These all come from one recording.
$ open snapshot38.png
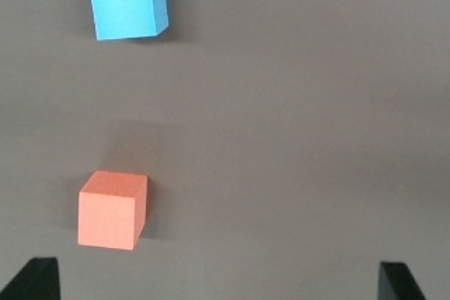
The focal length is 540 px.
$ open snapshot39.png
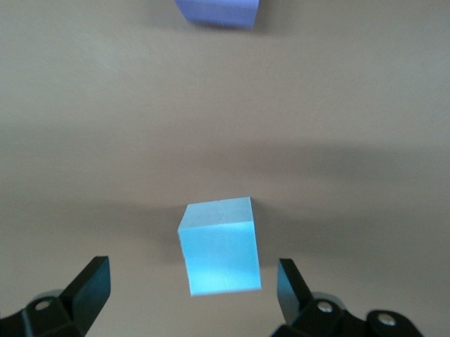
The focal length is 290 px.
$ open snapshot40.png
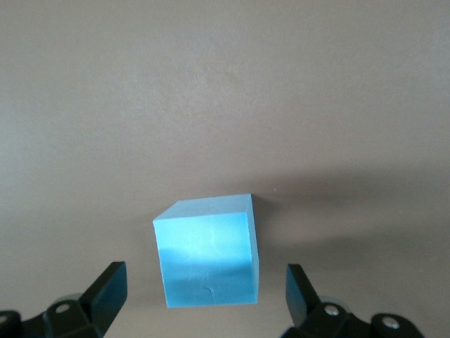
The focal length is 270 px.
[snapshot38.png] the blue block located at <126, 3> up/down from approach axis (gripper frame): up: 8.8 cm
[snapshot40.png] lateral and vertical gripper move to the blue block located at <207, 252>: left: 0.1 cm and up: 0.9 cm
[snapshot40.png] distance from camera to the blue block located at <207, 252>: 16.6 cm
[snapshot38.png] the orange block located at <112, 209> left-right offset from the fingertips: left: 14.2 cm
